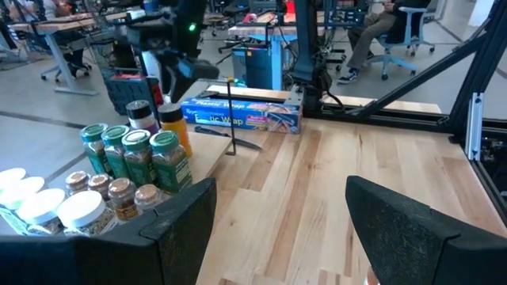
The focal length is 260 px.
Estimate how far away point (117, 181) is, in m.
0.387
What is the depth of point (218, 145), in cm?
57.4
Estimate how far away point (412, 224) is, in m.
0.067
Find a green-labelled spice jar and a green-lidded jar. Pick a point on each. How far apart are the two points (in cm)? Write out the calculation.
Green-labelled spice jar: at (115, 133), depth: about 42.0 cm
Green-lidded jar: at (169, 158), depth: about 39.7 cm
Difference across the image: about 10.6 cm
Depth difference = 42.0 - 39.7 = 2.3 cm
Distance = sqrt(difference across the image^2 + depth difference^2) = sqrt(10.6^2 + 2.3^2) = 10.8 cm
